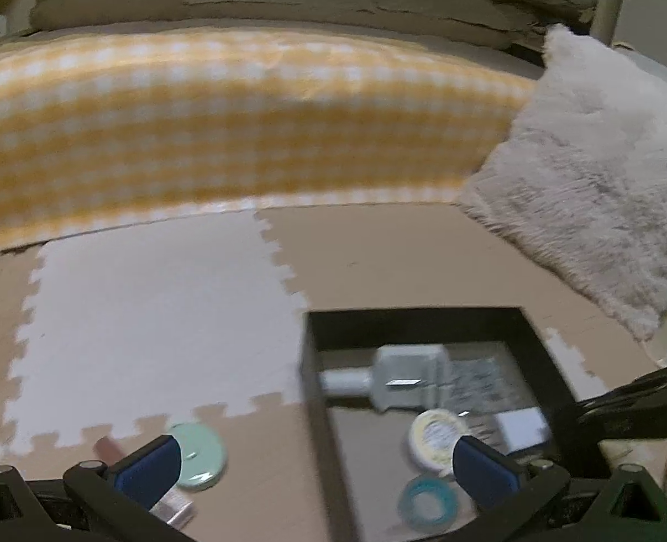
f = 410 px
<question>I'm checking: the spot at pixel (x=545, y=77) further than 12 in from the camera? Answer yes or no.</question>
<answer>Yes</answer>
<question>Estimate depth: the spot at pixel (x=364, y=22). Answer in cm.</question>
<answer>Around 140.3 cm</answer>
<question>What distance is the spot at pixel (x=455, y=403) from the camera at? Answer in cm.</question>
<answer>Around 32.4 cm</answer>
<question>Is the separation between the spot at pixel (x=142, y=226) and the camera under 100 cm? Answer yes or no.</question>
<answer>Yes</answer>
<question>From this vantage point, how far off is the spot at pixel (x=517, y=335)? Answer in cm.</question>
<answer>Around 34.5 cm</answer>
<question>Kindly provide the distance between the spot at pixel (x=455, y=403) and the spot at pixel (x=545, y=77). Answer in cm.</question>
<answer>Around 51.4 cm</answer>
